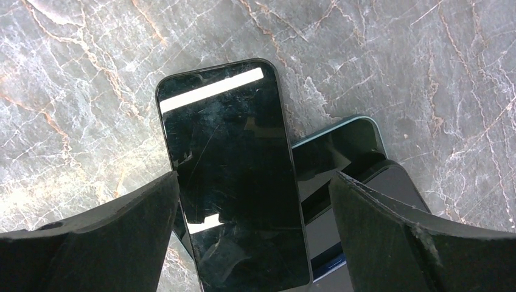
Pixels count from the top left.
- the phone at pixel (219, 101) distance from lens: 146 millimeters
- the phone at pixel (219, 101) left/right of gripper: left
